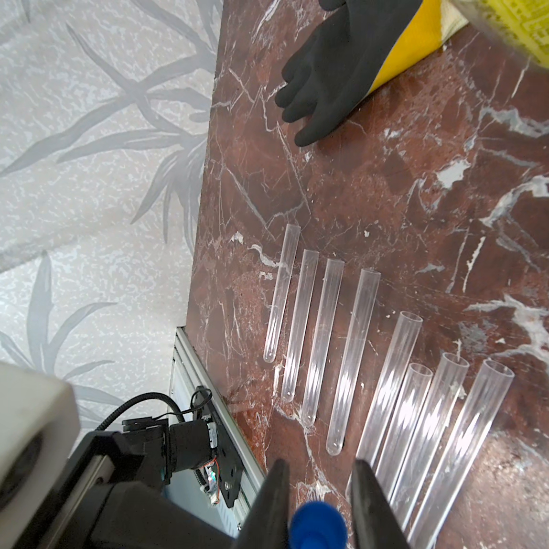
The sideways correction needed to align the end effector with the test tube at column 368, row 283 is 4cm right.
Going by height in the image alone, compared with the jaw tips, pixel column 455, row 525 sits lower.
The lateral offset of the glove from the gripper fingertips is 4cm right.
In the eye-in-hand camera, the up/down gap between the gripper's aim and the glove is 13cm up.
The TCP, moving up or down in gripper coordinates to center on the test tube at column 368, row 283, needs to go 2cm down.
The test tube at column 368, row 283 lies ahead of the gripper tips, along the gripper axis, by 17cm.
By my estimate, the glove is 23cm from the camera.
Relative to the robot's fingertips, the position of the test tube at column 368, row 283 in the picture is higher.
